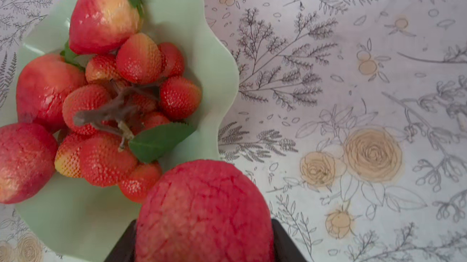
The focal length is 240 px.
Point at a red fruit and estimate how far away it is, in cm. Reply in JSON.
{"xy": [204, 258], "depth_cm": 7.0}
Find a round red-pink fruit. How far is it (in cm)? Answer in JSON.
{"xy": [13, 163], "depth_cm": 17.5}
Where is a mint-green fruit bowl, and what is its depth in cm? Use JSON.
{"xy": [77, 215], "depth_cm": 20.9}
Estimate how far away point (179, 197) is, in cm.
7.6
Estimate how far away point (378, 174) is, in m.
0.18
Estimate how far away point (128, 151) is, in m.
0.17
